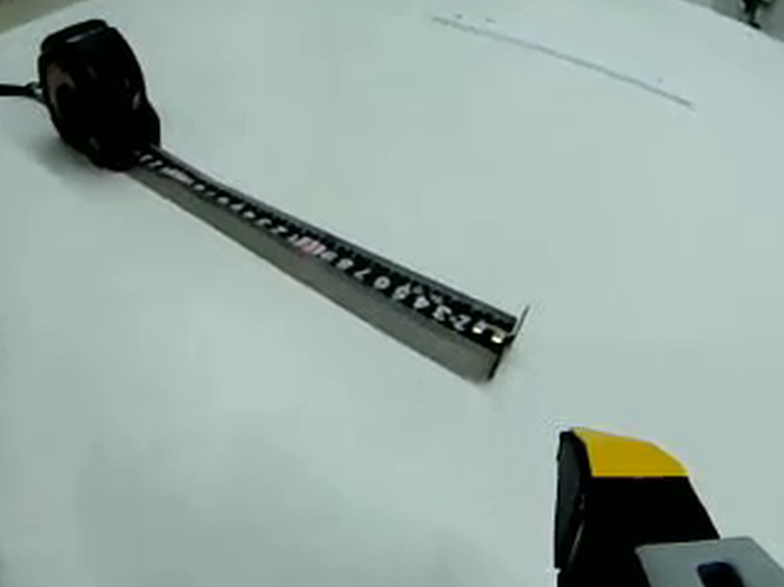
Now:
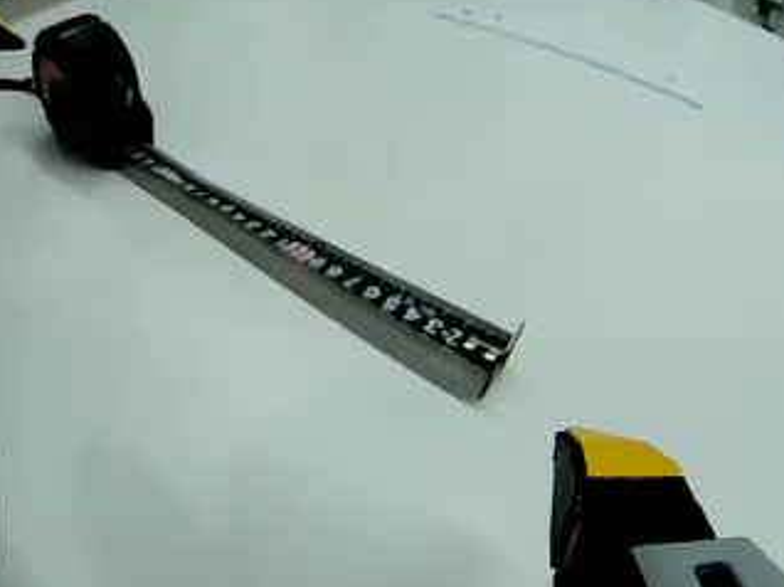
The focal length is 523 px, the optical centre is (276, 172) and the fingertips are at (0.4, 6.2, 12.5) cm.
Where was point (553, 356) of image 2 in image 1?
[557, 339]
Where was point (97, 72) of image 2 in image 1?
[104, 77]
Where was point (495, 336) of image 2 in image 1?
[501, 320]
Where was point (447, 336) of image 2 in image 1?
[455, 322]
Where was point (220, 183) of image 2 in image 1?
[229, 183]
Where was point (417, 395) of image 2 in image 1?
[425, 379]
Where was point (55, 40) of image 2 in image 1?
[62, 46]
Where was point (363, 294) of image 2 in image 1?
[373, 285]
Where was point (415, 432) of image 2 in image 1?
[427, 414]
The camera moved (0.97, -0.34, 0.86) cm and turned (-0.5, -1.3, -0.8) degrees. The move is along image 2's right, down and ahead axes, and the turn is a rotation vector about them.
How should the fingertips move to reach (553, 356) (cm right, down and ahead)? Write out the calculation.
In image 1: (557, 339)
Lens distortion: too large to triangulate
Depth ≈ 18.1 cm
Right of the camera ≈ 11.2 cm
Down from the camera ≈ 7.4 cm
From the fingertips = (right, down, depth) − fingertips = (11.2, 7.4, 18.1) − (0.4, 6.2, 12.5) = (10.8, 1.2, 5.6) cm
Between the fingers? no
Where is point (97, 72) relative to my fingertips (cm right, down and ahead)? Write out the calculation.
In image 1: (104, 77)
Lens distortion: too large to triangulate
Depth ≈ 29.5 cm
Right of the camera ≈ -10.7 cm
Down from the camera ≈ -6.0 cm
From the fingertips = (right, down, depth) − fingertips = (-10.7, -6.0, 29.5) − (0.4, 6.2, 12.5) = (-11.1, -12.2, 17.0) cm
Between the fingers? no
